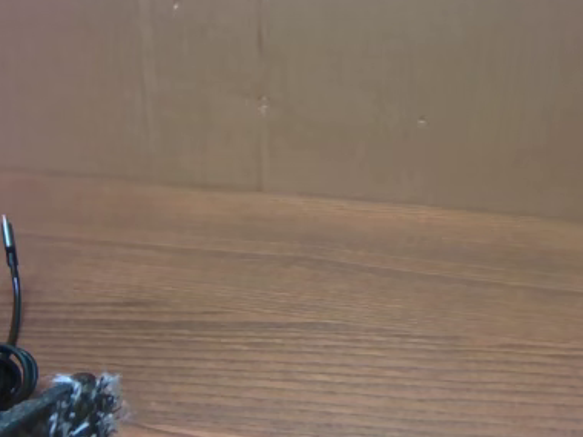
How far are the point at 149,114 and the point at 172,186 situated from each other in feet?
0.31

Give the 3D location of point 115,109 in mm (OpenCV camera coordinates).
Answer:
(-217, -137, 662)

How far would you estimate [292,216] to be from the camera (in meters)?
0.59

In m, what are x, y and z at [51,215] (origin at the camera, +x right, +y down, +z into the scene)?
(-0.264, -0.003, 0.598)

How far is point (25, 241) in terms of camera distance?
542mm

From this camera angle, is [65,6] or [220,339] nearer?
[220,339]

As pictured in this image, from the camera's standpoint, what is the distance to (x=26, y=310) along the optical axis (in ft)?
1.43

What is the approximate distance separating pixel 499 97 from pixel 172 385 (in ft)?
1.48

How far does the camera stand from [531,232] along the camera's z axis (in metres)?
0.55

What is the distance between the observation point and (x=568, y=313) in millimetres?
411

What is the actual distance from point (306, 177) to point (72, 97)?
0.31 m

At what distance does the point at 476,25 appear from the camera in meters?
0.52

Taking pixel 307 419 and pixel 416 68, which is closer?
pixel 307 419

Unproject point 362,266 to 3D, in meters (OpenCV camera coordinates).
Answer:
(0.072, 0.047, 0.489)

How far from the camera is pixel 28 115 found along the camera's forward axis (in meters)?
0.69

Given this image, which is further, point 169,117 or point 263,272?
point 169,117

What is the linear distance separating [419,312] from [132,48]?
1.501ft

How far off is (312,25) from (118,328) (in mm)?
375

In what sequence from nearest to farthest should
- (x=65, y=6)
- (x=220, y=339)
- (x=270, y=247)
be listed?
(x=220, y=339) → (x=270, y=247) → (x=65, y=6)

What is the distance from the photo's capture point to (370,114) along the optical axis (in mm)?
591

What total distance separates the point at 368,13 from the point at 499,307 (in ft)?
1.13

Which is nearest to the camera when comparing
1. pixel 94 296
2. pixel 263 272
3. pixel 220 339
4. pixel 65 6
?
pixel 220 339

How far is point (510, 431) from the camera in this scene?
303mm
